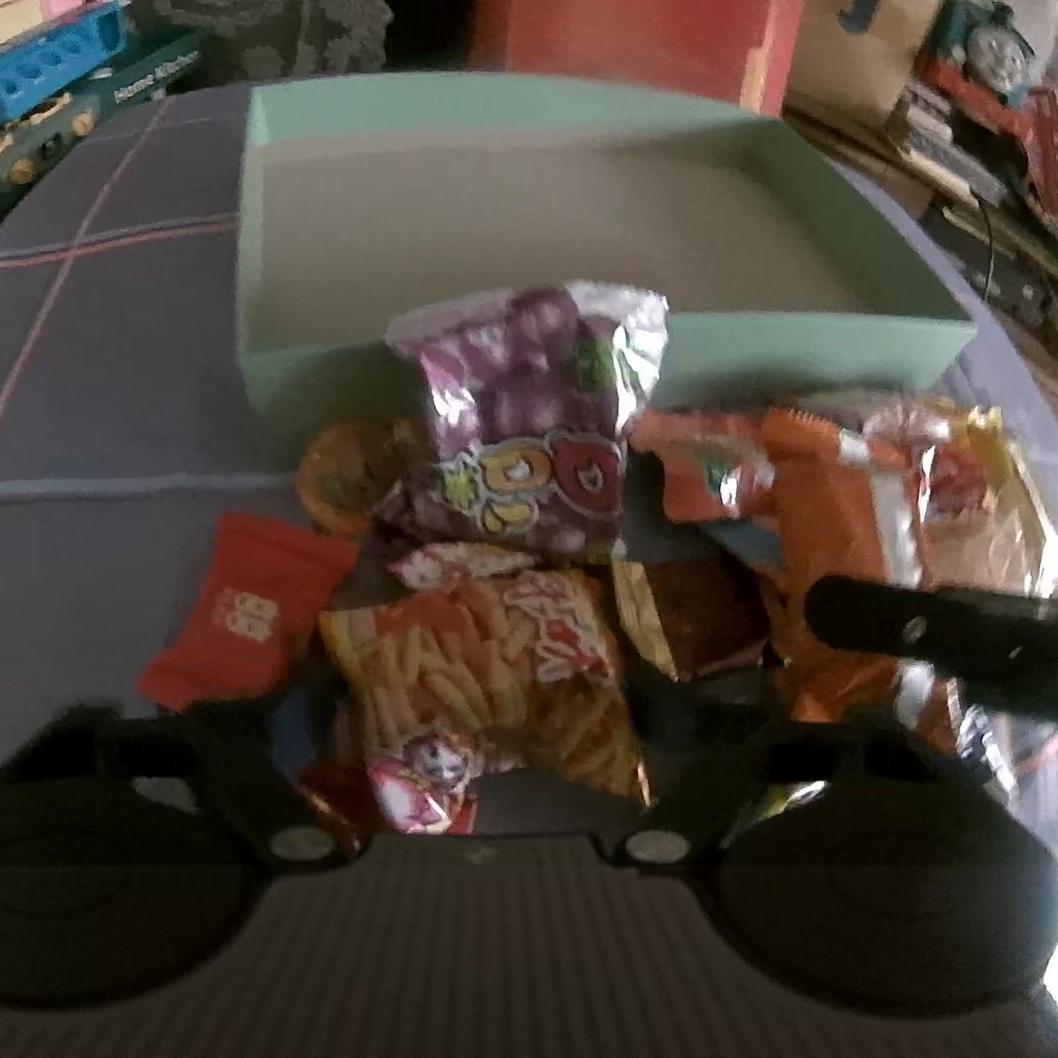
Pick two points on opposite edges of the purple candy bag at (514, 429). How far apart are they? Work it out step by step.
Actual size ≈ 7.6 cm
Edge pixels: (499, 542), (533, 289)
Size in pixels = √((533 - 499)² + (542 - 289)²) = 255 px
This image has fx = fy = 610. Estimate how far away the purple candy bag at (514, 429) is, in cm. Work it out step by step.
Depth = focal length × actual size / size in pixels = 610 × 7.6 / 255 = 18.2 cm
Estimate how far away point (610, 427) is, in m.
0.175
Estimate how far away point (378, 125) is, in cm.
31.4
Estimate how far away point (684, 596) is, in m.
0.204
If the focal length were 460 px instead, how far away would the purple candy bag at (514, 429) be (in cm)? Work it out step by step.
Depth = focal length × actual size / size in pixels = 460 × 7.6 / 255 = 13.7 cm
